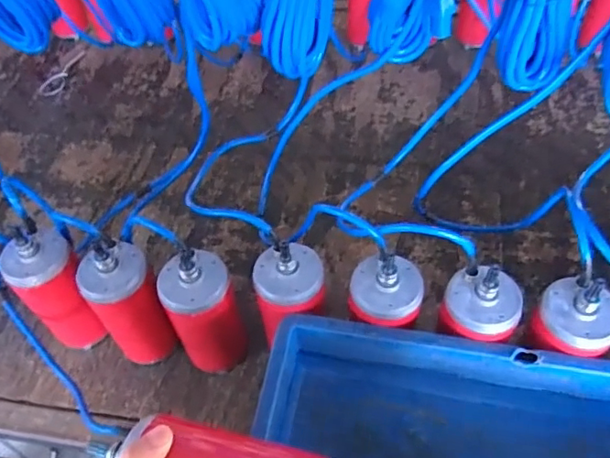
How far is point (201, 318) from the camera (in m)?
0.602
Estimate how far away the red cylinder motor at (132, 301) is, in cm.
65.1
